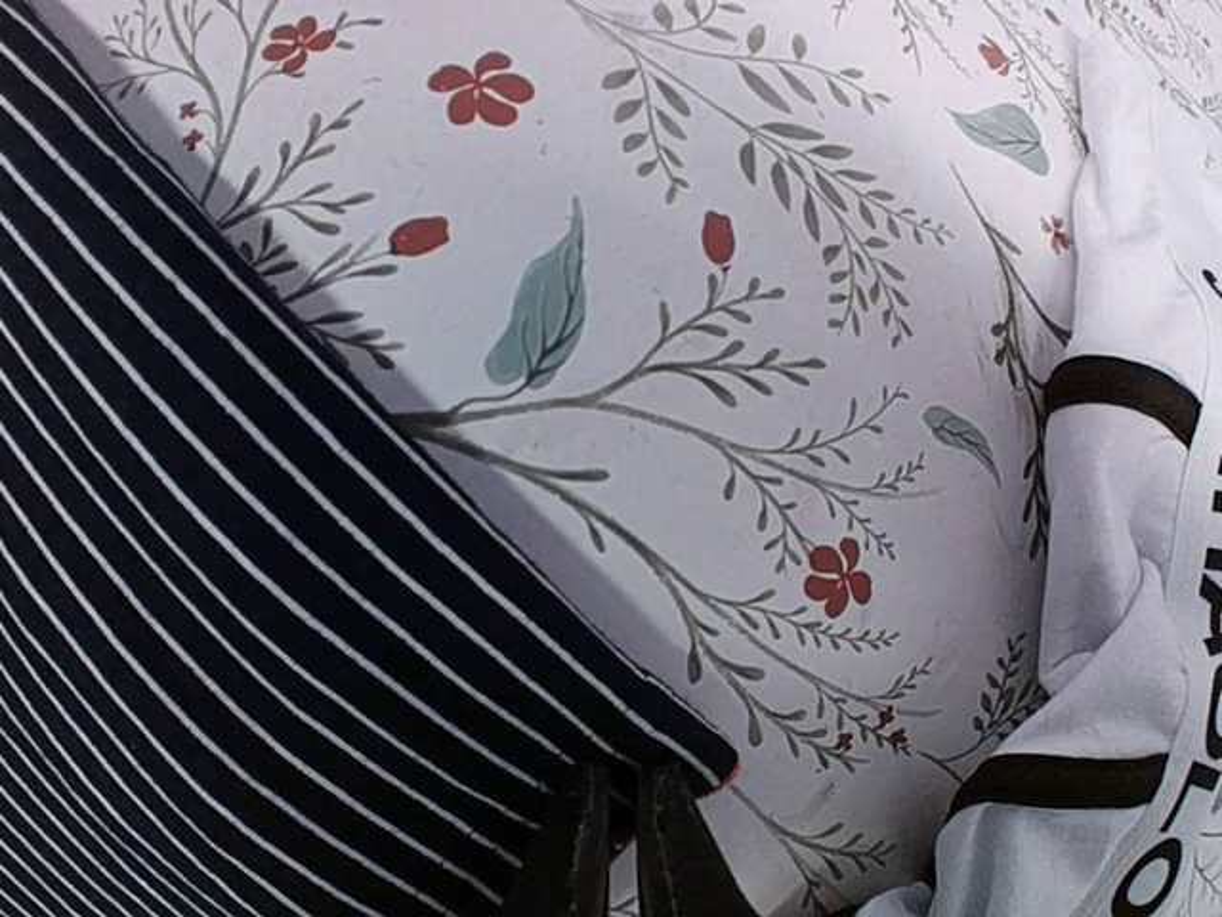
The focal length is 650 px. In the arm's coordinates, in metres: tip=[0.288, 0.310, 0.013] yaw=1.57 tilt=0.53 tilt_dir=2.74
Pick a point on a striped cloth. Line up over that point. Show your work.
Striped cloth: pixel (294, 688)
Spot straight below the gripper: (616, 773)
Gap right in the image ≈ -0.050 m
Gap up in the image ≈ 0.018 m
Image right, in the arm's axes = (cos(yaw), sin(yaw)) = (cos(1.57), sin(1.57)) = (0.001, 1.000)
Image up, in the arm's axes = (-sin(yaw), cos(yaw)) = (-1.000, 0.001)
Move = gap right × image right + gap up × image up = -0.050 × (0.001, 1.000) + 0.018 × (-1.000, 0.001) = (-0.018, -0.050) m
Goal = tip + move = (0.288, 0.310) + (-0.018, -0.050) = (0.270, 0.260) m
Length of the move = √((-0.018)² + (-0.050)²) = 0.053 m
Lined up before the move (within 0.02 m)? 0.053 ≥ 0.02, so no
